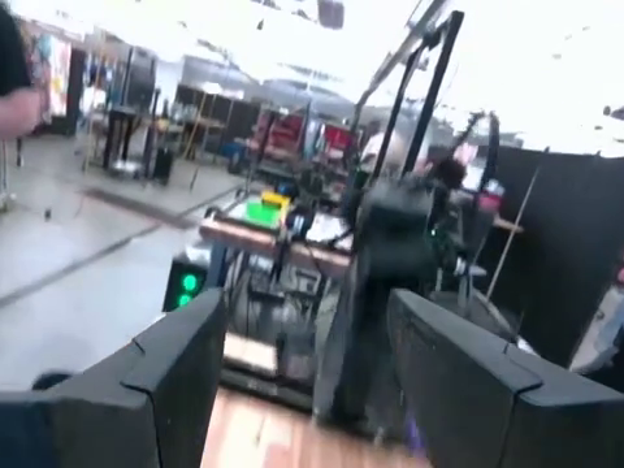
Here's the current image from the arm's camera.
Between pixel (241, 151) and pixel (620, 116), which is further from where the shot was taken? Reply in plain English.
Out of pixel (620, 116) and pixel (241, 151), the one further from the camera is pixel (241, 151).
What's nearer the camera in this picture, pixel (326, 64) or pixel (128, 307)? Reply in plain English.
Of pixel (326, 64) and pixel (128, 307), the lower depth value goes to pixel (128, 307).
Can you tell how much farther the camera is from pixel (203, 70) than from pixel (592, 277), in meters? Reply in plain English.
The offset in depth of pixel (203, 70) relative to pixel (592, 277) is 2.33m.
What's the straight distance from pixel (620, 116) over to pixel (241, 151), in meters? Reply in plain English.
From pixel (620, 116) to pixel (241, 151) it is 4.13m.
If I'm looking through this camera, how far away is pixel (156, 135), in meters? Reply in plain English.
The estimated depth of pixel (156, 135) from the camera is 5.62m.
